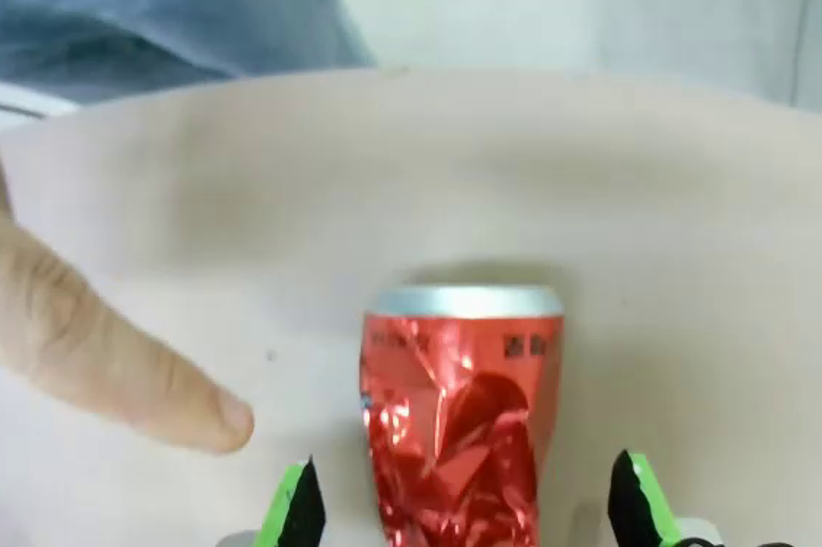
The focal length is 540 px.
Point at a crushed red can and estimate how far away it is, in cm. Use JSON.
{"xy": [459, 360], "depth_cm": 11.5}
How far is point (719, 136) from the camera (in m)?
0.144
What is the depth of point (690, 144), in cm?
14.6
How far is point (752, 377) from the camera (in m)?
0.151
